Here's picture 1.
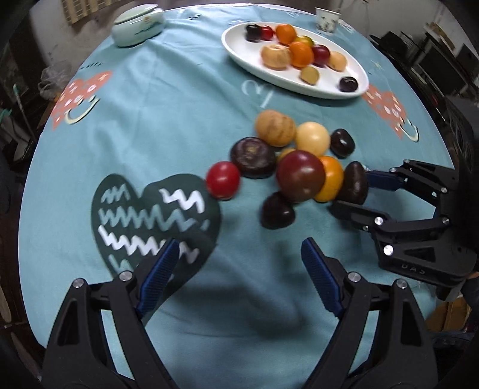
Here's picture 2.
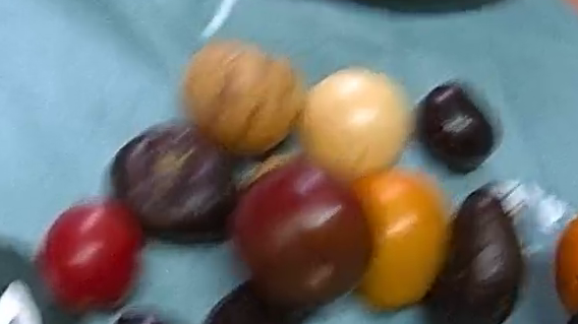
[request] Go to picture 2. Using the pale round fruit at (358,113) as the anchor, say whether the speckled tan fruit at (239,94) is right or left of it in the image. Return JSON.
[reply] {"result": "left"}
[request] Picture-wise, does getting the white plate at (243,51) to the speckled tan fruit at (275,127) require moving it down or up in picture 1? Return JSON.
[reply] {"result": "down"}
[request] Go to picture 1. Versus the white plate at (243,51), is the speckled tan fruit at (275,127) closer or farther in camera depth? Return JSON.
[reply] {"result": "closer"}
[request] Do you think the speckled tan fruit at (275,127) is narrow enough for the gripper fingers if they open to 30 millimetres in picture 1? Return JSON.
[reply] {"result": false}
